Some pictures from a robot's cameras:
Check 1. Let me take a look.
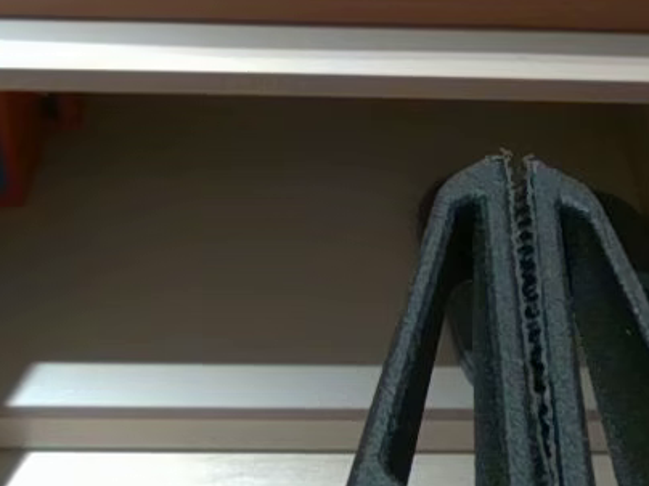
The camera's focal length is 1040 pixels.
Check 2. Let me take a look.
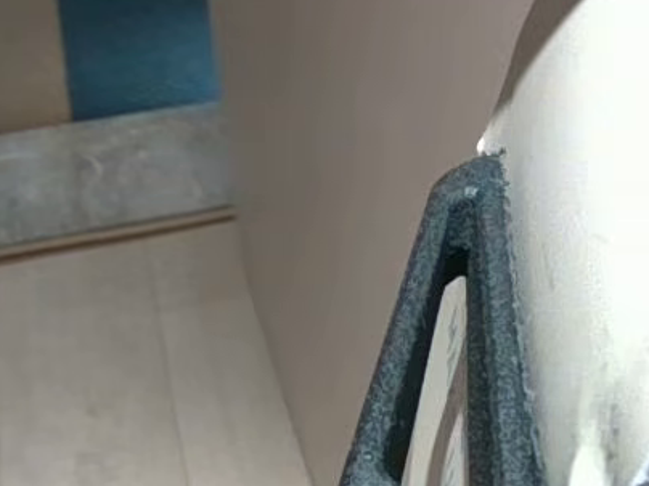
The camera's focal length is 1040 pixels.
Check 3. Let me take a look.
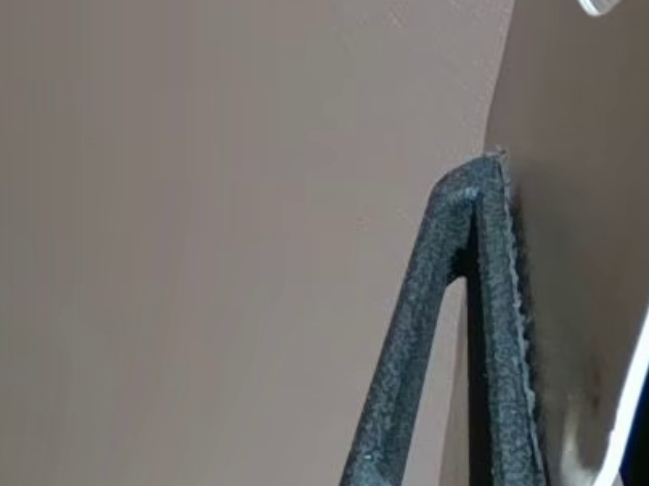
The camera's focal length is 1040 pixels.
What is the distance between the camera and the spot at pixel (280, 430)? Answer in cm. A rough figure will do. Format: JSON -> {"value_cm": 37}
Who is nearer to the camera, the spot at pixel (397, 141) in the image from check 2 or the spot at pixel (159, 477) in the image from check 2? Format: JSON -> {"value": "spot at pixel (397, 141) in the image from check 2"}
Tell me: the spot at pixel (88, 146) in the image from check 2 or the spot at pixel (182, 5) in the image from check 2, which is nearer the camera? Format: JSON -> {"value": "spot at pixel (88, 146) in the image from check 2"}
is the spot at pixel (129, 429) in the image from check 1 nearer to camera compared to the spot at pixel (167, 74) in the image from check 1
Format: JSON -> {"value": false}
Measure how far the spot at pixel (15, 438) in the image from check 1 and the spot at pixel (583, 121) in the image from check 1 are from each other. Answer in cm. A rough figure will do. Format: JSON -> {"value_cm": 70}
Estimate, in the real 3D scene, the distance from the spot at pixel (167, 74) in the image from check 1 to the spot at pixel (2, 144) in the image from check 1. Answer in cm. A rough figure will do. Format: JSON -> {"value_cm": 44}
